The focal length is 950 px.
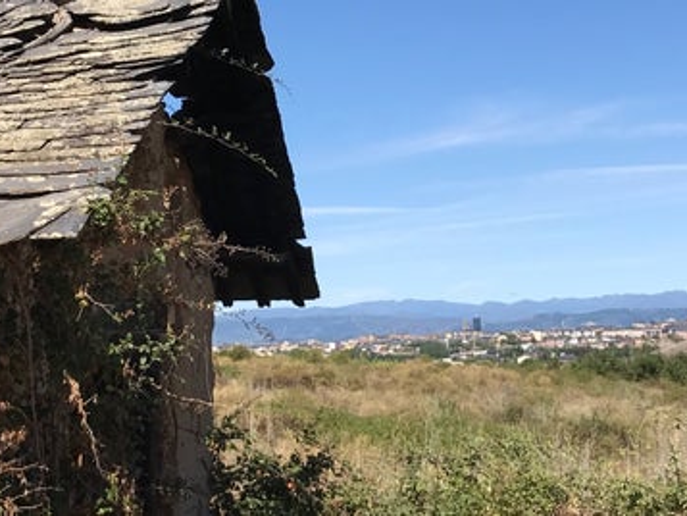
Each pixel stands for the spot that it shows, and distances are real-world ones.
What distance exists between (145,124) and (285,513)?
11.4ft

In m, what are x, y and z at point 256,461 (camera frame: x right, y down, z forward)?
(-0.67, 1.56, 7.23)

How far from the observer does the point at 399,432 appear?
1547 cm

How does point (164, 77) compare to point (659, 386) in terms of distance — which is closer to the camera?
point (164, 77)

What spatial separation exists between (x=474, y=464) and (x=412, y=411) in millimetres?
11804

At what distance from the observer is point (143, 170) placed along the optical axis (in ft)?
19.1

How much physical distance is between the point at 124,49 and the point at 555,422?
15.4 meters

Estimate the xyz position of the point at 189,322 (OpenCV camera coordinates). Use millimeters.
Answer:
(-1176, 492, 7161)

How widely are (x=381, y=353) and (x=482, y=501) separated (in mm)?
38834

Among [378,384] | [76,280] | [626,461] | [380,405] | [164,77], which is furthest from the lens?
[378,384]

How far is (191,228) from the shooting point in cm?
469

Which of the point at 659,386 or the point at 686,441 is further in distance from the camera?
the point at 659,386

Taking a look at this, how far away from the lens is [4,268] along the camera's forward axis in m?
4.21

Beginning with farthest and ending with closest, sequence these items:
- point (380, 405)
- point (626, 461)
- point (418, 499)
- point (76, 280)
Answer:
point (380, 405)
point (626, 461)
point (418, 499)
point (76, 280)

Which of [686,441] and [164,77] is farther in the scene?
[686,441]

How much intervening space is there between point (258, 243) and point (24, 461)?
13.6ft

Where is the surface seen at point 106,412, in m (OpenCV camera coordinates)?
(-1.32, 0.86, 5.21)

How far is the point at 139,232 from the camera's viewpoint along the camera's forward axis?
4.21 m

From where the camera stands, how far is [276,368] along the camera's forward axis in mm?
29378

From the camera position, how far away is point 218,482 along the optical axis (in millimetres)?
7210

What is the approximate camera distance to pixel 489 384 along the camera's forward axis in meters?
28.6

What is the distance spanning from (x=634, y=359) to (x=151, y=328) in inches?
1327

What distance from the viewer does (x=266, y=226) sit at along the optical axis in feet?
27.2
